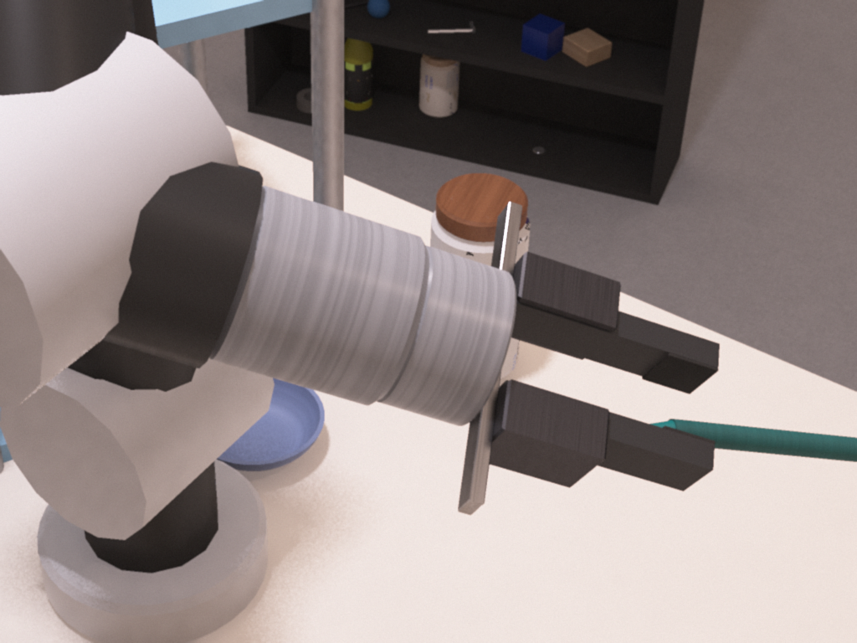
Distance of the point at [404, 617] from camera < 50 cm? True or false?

False

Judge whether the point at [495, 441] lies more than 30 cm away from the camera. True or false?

True

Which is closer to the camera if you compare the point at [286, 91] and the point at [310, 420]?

The point at [310, 420]

